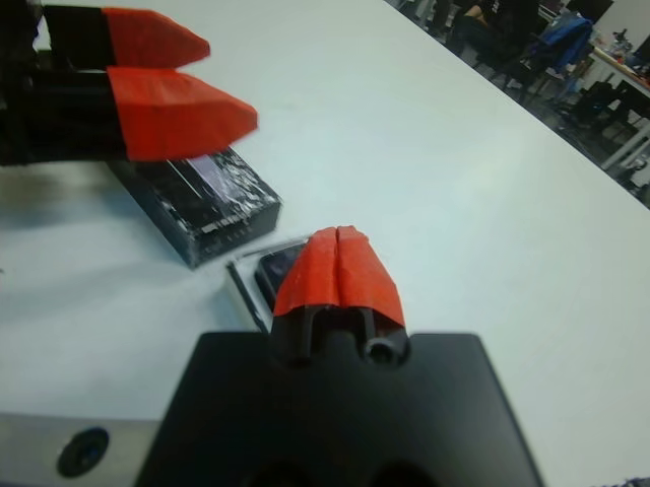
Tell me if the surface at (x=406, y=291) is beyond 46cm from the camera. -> No
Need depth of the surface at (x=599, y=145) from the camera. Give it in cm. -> 303.5
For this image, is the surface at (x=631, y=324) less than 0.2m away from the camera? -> No
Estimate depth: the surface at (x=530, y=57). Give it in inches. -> 95.1
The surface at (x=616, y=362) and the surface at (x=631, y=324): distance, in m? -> 0.062
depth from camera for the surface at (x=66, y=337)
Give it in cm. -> 11.4
